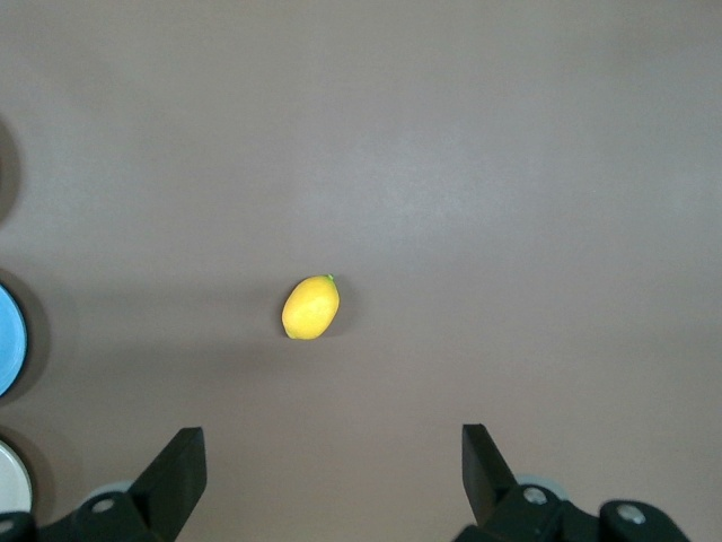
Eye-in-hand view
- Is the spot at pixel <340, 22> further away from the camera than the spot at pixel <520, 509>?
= Yep
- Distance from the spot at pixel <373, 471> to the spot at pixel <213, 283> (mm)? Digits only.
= 345
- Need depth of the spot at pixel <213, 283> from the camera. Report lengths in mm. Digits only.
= 580
